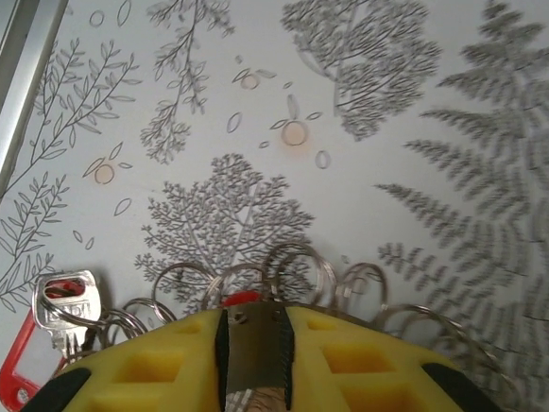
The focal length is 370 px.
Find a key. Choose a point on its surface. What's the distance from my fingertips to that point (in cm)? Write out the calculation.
Where the fingertips would meet: pixel (254, 325), depth ~ 9.3 cm
Key: pixel (83, 303), depth ~ 12.9 cm
Ahead = object depth - fingertip depth = 12.9 - 9.3 = 3.6 cm
Right of the fingertips ~ -6.0 cm
Down from the fingertips ~ 0.6 cm
Distance = sqrt(ahead**2 + right**2 + down**2) = sqrt(3.6**2 + (-6.0)**2 + 0.6**2) = 7.0 cm
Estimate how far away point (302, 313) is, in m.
0.084
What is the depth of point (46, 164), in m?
0.139
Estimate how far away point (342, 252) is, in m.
0.128
